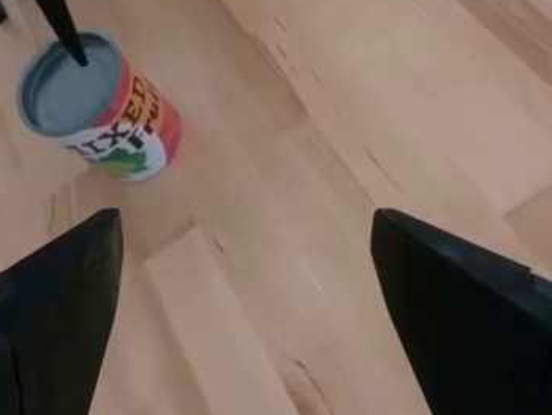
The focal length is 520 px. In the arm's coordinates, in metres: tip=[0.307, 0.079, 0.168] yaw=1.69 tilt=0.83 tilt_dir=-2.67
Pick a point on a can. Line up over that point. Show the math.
Can: at (92, 106)
Spot straight below the gripper: (351, 307)
Offset right in the picture ≈ -0.111 m
Offset up in the picture ≈ 0.095 m
Picture right, in the arm's axes = (cos(yaw), sin(yaw)) = (cos(1.69), sin(1.69)) = (-0.119, 0.993)
Picture up, in the arm's axes = (-sin(yaw), cos(yaw)) = (-0.993, -0.119)
Move = offset right * picture right + offset up * picture up = -0.111 * (-0.119, 0.993) + 0.095 * (-0.993, -0.119) = (-0.081, -0.122) m
New position = tip + move = (0.307, 0.079) + (-0.081, -0.122) = (0.226, -0.043) m
Distance to move = sqrt((-0.081)^2 + (-0.122)^2) = 0.146 m
Lined up already (within 0.02 m)? 0.146 >= 0.02, so no
